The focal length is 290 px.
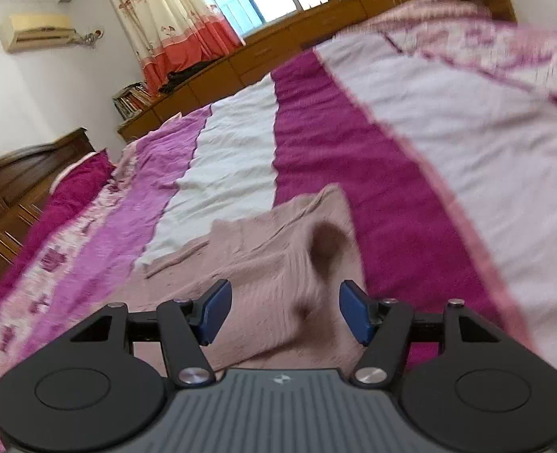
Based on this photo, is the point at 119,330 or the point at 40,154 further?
the point at 40,154

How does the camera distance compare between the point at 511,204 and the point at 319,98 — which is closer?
the point at 511,204

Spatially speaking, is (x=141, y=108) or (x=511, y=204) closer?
(x=511, y=204)

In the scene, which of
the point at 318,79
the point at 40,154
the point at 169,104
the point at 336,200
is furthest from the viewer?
the point at 169,104

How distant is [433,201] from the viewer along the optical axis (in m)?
0.239

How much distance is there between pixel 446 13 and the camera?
2.182 ft

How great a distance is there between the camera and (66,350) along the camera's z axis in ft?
0.182

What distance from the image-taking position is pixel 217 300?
4.44 inches

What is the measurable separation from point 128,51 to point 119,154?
110.5 cm

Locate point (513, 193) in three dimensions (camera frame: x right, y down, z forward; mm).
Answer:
(194, -25, 190)

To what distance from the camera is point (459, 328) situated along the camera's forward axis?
0.228 feet

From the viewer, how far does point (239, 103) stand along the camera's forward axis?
38.50 inches

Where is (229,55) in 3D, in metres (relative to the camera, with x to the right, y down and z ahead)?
(-0.404, -1.368, 2.109)

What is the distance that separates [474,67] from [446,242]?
40.4 centimetres

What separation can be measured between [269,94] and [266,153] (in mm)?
435

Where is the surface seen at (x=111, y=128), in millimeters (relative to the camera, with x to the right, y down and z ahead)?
(-1565, -899, 2368)

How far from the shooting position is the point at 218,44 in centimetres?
218.7

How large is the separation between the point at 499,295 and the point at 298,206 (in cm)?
22.9

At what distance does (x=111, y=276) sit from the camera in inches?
20.39

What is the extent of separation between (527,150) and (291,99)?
672 millimetres

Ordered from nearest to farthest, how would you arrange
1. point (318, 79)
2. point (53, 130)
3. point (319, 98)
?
1. point (319, 98)
2. point (318, 79)
3. point (53, 130)

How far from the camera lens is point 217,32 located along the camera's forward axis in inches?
84.78

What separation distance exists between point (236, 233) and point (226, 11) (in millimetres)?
2898
